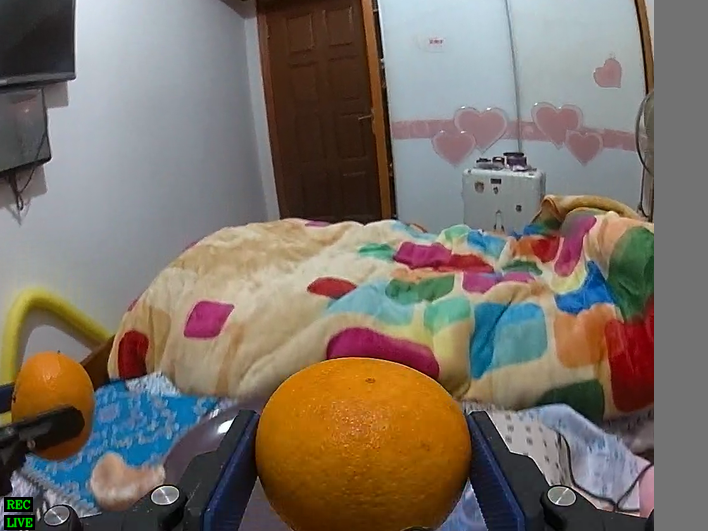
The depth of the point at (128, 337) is 29 inches.
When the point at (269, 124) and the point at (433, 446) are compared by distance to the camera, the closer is the point at (433, 446).
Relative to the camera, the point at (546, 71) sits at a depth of 63 inches.
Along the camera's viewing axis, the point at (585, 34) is 57 inches out.
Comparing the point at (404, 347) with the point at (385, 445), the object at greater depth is the point at (404, 347).
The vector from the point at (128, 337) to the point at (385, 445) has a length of 32 inches.
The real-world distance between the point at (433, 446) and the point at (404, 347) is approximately 17 inches.
